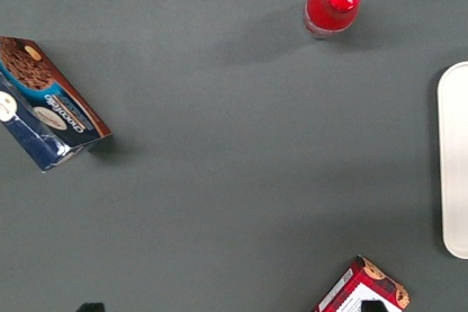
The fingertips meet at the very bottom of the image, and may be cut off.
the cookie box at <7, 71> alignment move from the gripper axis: Left 23.1 cm, then up 9.6 cm
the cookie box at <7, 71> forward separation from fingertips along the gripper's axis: 27.4 cm
